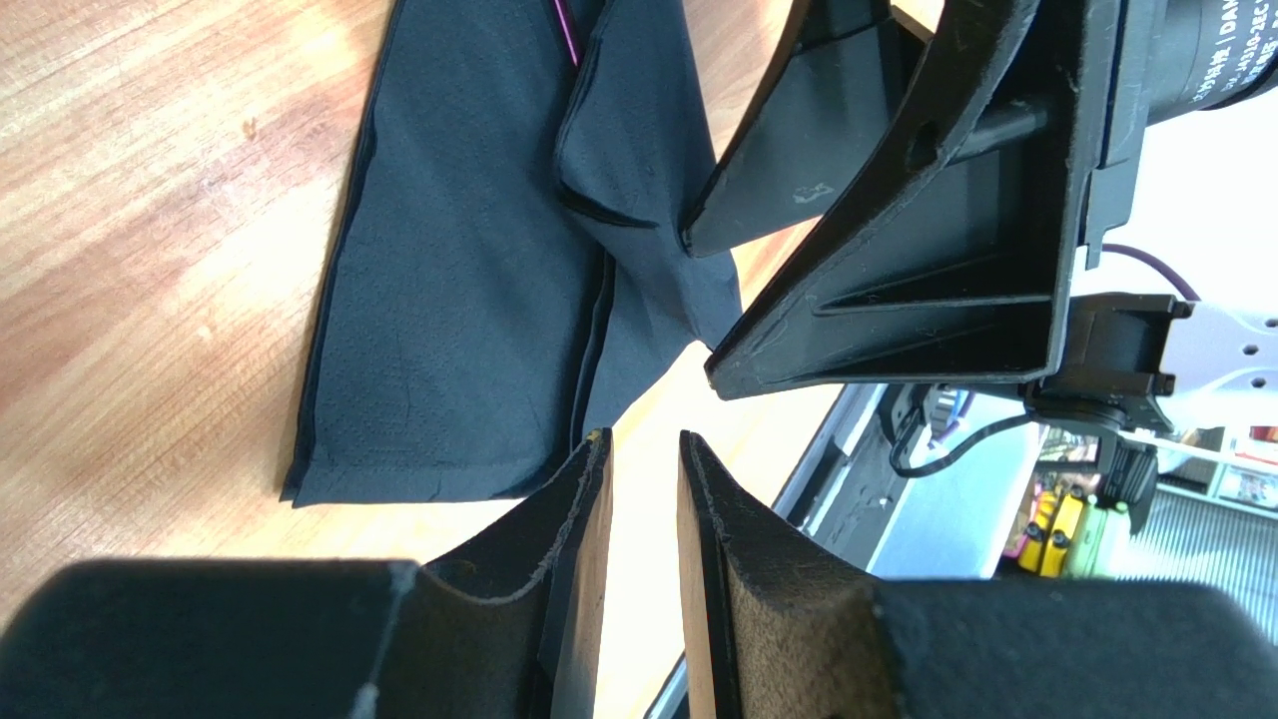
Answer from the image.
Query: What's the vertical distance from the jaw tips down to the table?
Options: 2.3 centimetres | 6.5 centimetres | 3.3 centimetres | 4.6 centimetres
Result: 6.5 centimetres
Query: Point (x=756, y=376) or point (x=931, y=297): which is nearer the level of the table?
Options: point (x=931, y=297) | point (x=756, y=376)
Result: point (x=756, y=376)
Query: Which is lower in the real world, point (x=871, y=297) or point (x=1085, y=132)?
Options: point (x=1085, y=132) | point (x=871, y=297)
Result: point (x=871, y=297)
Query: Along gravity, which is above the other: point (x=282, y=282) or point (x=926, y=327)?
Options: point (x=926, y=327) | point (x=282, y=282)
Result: point (x=926, y=327)
